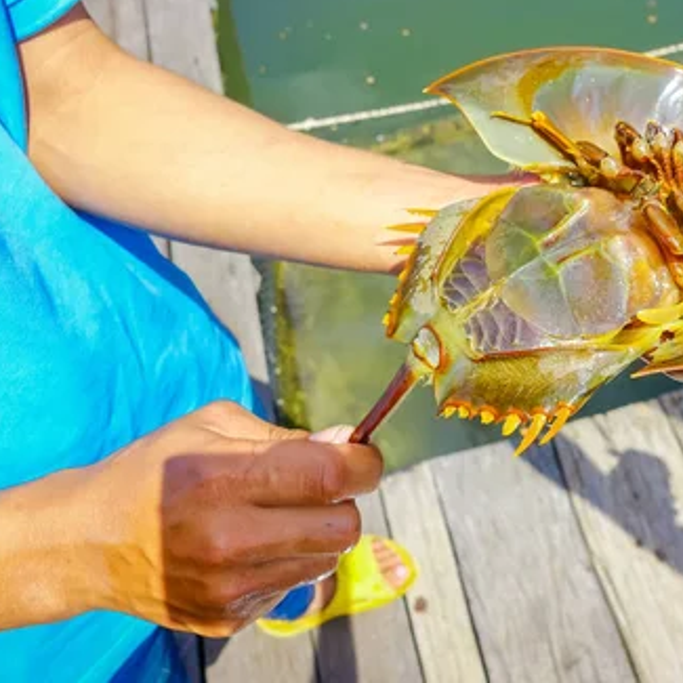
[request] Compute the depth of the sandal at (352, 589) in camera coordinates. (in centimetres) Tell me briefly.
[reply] Depth: 93.6 cm.
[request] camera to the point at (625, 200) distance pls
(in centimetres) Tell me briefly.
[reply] Approximately 60.6 cm.
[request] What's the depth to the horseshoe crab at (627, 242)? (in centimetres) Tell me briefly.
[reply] Approximately 58.7 cm.
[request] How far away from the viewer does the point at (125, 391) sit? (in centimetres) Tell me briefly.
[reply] Around 62.1 cm.
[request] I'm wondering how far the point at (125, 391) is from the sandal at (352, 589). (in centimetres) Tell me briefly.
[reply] The distance is about 39.7 cm.
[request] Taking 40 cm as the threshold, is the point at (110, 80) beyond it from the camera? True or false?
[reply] True.
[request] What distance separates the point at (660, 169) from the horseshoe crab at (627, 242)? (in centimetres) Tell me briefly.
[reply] Just about 4.9 cm.
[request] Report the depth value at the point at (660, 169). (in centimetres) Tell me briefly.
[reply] That's 60.2 cm.
